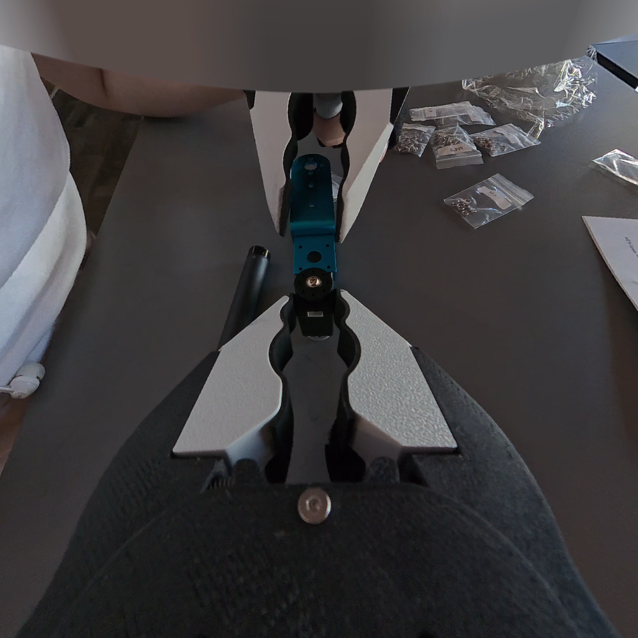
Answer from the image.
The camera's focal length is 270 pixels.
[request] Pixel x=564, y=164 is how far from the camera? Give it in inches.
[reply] around 9.9 in
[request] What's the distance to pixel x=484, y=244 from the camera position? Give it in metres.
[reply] around 0.209 m
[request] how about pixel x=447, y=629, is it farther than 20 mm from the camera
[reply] yes
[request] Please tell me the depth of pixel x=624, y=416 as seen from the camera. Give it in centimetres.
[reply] around 14.7 cm
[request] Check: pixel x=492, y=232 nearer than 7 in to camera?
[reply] no
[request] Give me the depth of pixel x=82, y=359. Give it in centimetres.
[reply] around 17.3 cm
